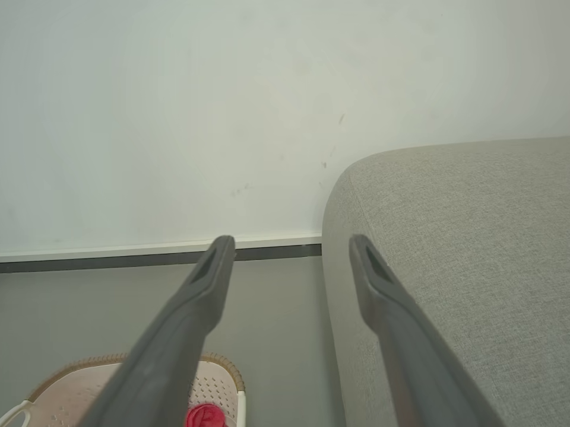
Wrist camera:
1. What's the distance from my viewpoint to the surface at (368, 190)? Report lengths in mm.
372 mm
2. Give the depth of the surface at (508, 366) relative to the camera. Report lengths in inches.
6.3 in
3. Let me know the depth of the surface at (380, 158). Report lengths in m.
0.431 m
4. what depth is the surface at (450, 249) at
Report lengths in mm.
245 mm
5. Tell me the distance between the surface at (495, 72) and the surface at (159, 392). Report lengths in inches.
26.4 in
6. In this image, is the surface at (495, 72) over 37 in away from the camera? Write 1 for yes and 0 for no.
0
